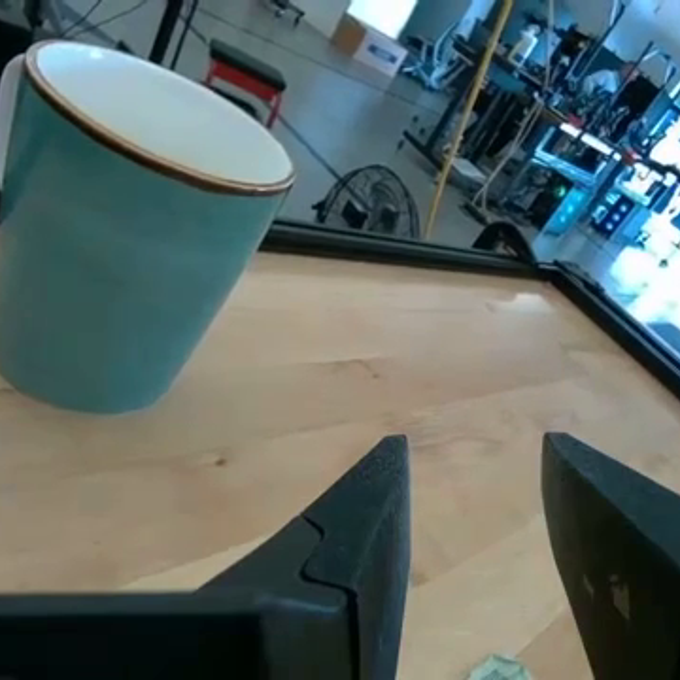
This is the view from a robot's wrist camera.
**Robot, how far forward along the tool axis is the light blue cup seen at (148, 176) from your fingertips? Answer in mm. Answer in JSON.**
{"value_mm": 103}

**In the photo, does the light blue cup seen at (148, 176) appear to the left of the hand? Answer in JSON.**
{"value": true}

